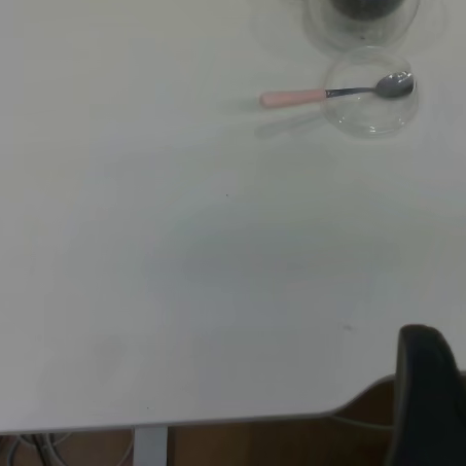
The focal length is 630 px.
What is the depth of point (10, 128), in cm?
54.2
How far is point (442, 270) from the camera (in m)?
0.493
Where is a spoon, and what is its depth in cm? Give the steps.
Location: (397, 84)
Edges: (263, 106), (414, 82)
Apparent span = √((414 - 263)² + (106 - 82)²) = 153 px
Physical span ≈ 13.4 cm
Depth = focal length × physical span / apparent span = 630 × 13.4 / 153 = 55.2 cm
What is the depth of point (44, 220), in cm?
50.6
